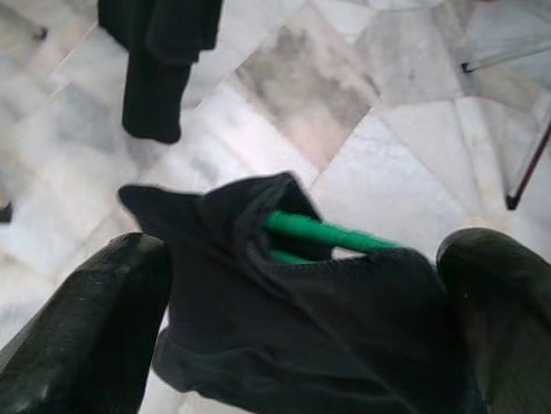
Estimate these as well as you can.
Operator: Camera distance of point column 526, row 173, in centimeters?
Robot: 99.0 cm
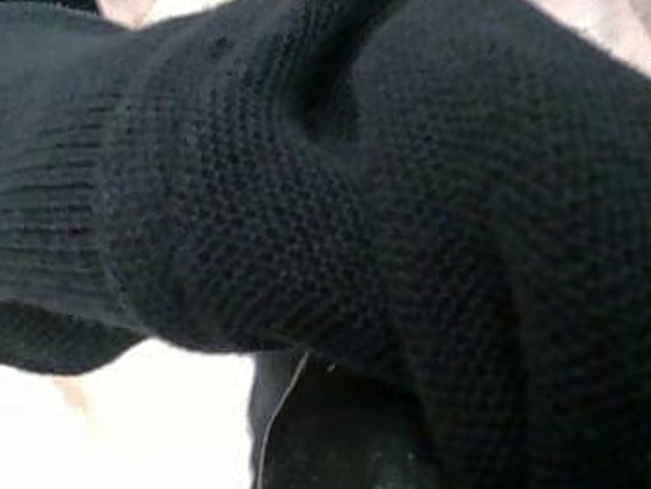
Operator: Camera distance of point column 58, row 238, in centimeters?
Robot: 6.9 cm
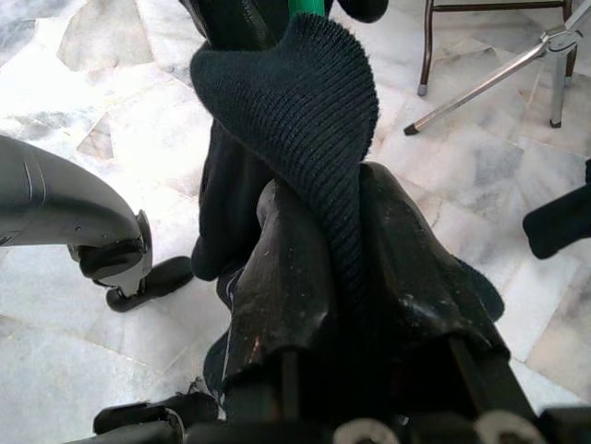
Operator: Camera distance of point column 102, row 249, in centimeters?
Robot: 44.7 cm
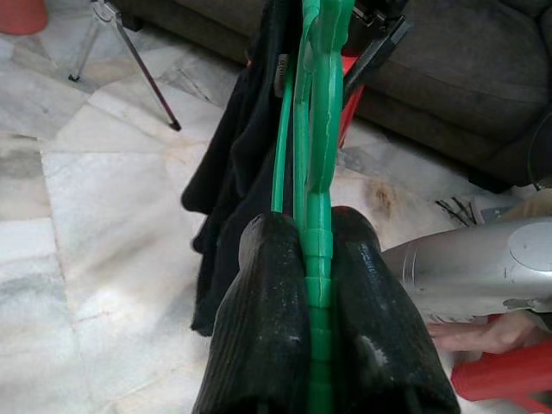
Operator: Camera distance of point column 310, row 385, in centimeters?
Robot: 6.0 cm
